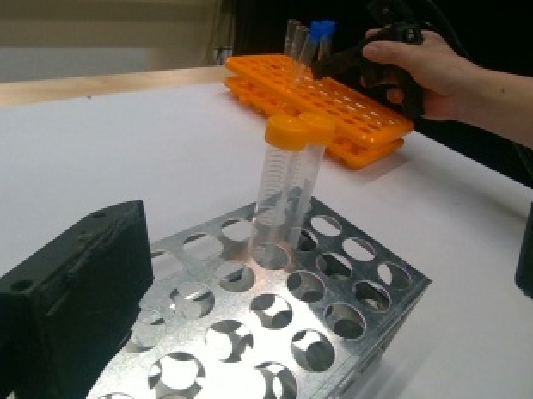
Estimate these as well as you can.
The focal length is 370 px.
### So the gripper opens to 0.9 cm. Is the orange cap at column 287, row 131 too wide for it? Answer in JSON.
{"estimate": true}

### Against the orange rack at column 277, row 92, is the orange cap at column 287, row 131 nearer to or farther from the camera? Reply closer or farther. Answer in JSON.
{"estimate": "closer"}

